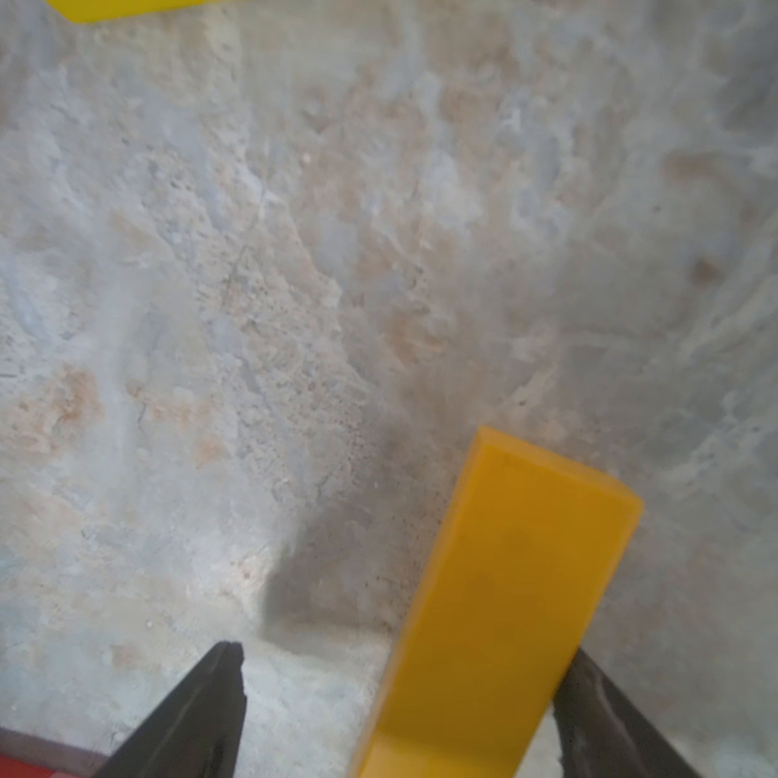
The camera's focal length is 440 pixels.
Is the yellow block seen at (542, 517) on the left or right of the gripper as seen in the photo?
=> Right.
